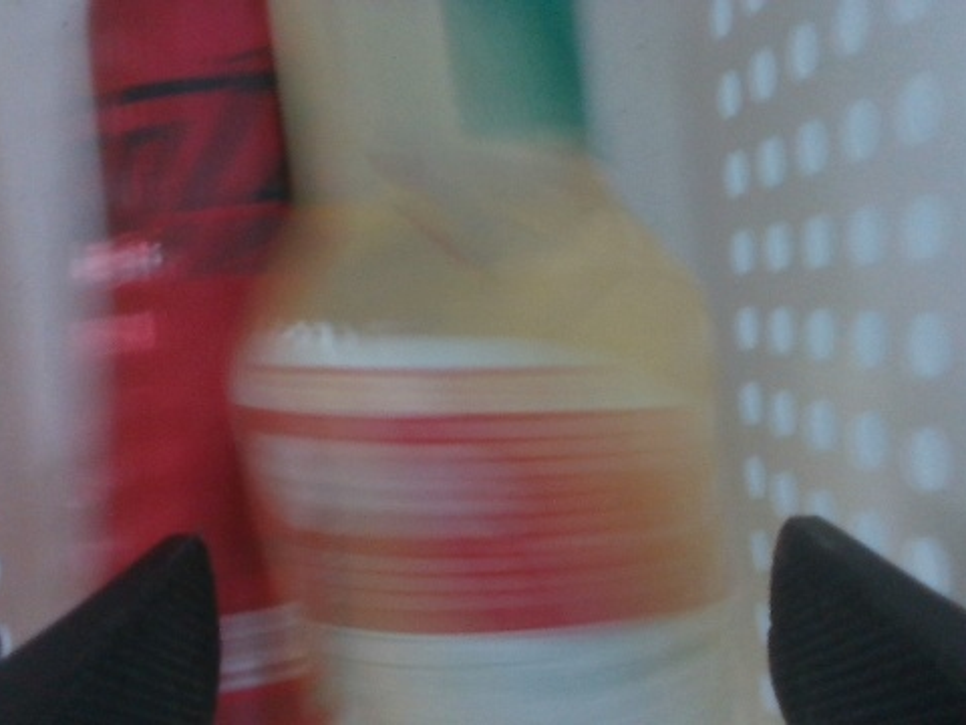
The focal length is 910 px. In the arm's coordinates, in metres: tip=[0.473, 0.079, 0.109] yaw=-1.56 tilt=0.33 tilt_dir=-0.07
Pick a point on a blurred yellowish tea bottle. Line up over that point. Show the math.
Blurred yellowish tea bottle: pixel (481, 464)
Where the gripper would land: (483, 507)
Gap right in the image ≈ 0.001 m
Gap up in the image ≈ 0.008 m
Image right, in the arm's axes = (cos(yaw), sin(yaw)) = (cos(-1.56), sin(-1.56)) = (0.011, -1.000)
Image up, in the arm's axes = (-sin(yaw), cos(yaw)) = (1.000, 0.011)
Move = gap right × image right + gap up × image up = 0.001 × (0.011, -1.000) + 0.008 × (1.000, 0.011) = (0.008, -0.001) m
Goal = tip + move = (0.473, 0.079) + (0.008, -0.001) = (0.481, 0.078) m
Length of the move = √(0.008² + (-0.001)²) = 0.008 m
Lined up already (within 0.02 m)? 0.008 < 0.02, so yes
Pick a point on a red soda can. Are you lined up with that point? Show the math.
Red soda can: pixel (172, 282)
Where the gripper would land: (483, 507)
Gap right in the image ≈ -0.053 m
Gap up in the image ≈ 0.044 m
Image right, in the arm's axes = (cos(yaw), sin(yaw)) = (cos(-1.56), sin(-1.56)) = (0.011, -1.000)
Image up, in the arm's axes = (-sin(yaw), cos(yaw)) = (1.000, 0.011)
Move = gap right × image right + gap up × image up = -0.053 × (0.011, -1.000) + 0.044 × (1.000, 0.011) = (0.043, 0.053) m
Goal = tip + move = (0.473, 0.079) + (0.043, 0.053) = (0.516, 0.132) m
Length of the move = √(0.043² + 0.053²) = 0.068 m
Lined up (within 0.02 m)? 0.068 ≥ 0.02, so no
